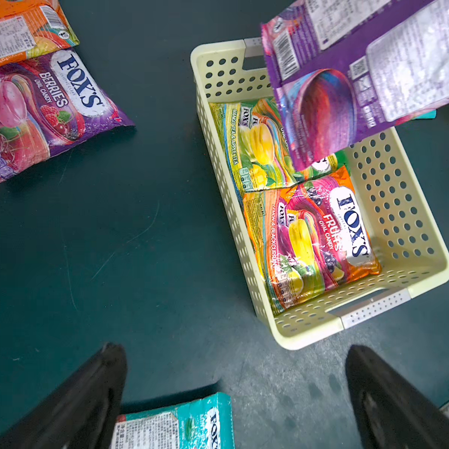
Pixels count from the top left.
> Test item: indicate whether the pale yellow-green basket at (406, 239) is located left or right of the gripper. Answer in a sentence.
Aligning the TCP with the pale yellow-green basket at (406, 239) requires a shift to the right.
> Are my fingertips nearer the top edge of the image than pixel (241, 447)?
Yes.
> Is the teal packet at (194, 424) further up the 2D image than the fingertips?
No.
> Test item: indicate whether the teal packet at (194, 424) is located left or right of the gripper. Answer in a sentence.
Aligning the TCP with the teal packet at (194, 424) requires a shift to the left.
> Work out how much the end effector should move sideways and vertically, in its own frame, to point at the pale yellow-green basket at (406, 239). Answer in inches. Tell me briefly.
It's 8.0 in to the right and 2.7 in down.
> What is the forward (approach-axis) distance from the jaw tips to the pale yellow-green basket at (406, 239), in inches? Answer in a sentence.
Only counting the approach direction, the pale yellow-green basket at (406, 239) is forward of the fingertip plane by 7.7 in.
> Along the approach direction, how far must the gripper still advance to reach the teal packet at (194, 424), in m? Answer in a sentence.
The along-axis distance from the fingertips to the teal packet at (194, 424) works out to 0.069 m.
